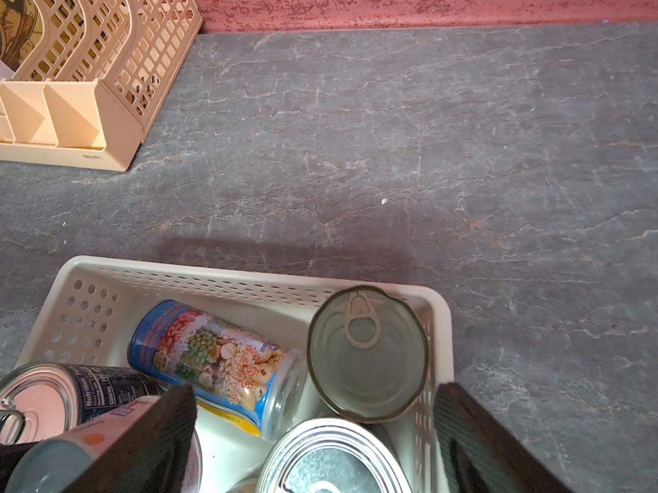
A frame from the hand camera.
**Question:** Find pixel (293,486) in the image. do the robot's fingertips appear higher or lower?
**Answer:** higher

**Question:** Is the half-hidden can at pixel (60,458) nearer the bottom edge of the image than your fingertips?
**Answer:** yes

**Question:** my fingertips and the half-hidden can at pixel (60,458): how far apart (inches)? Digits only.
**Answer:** 6

